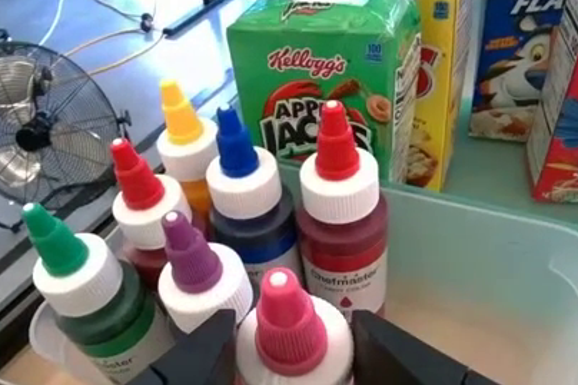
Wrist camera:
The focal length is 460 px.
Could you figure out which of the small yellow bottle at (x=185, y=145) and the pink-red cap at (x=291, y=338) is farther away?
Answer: the small yellow bottle
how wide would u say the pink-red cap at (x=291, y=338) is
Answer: 0.013 m
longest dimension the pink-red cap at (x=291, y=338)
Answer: 0.022 m
